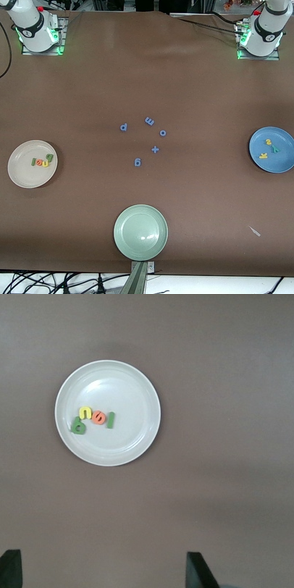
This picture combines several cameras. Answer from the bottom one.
Operator check: the beige plate at pixel [137, 389] left or right of TCP?
Right
What distance separates the beige plate at pixel [137, 389] from the camera, in inches?
21.0 inches
